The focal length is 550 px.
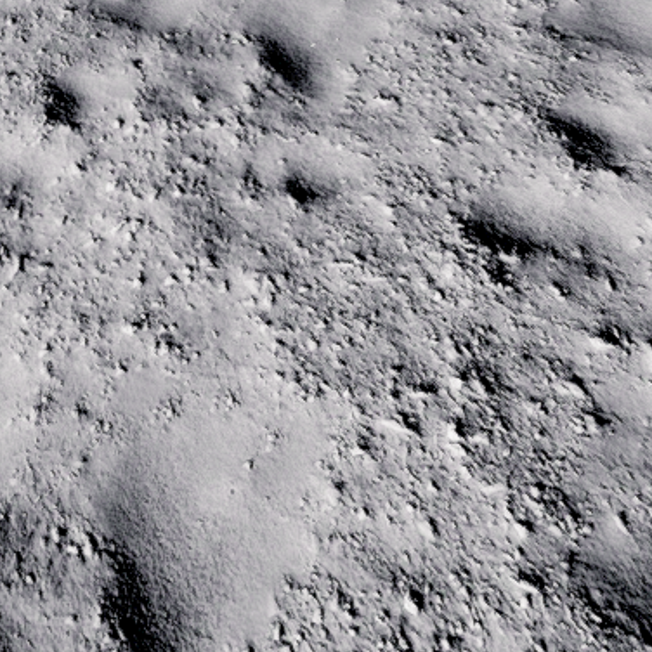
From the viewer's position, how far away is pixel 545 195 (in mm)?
3976

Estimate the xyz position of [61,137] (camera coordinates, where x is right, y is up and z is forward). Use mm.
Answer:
(-2190, 1559, 4239)

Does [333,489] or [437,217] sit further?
[437,217]

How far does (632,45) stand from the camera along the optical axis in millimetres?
4574

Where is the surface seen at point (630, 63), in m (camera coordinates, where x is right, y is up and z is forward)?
(2.30, 2.04, 4.49)

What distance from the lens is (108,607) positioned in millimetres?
2885

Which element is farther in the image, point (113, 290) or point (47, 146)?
point (47, 146)

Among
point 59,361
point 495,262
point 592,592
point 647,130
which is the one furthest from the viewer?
point 647,130

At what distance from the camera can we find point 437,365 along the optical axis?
11.3 feet

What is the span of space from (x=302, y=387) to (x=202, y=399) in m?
0.62

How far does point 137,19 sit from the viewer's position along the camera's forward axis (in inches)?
191

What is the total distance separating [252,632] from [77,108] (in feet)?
13.4

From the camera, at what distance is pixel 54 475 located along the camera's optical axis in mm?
3151

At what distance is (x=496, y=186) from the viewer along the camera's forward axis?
401cm

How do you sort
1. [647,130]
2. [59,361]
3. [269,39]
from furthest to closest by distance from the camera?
1. [269,39]
2. [647,130]
3. [59,361]

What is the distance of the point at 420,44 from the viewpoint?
4637 millimetres

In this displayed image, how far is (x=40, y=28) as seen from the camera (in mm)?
4829

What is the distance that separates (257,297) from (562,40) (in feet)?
10.9

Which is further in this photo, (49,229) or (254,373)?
(49,229)

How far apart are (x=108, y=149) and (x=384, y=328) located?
8.56 ft

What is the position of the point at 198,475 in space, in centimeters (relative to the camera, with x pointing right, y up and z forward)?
(-74, -85, 316)

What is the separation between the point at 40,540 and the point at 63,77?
3.82m

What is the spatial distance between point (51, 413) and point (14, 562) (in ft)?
2.75
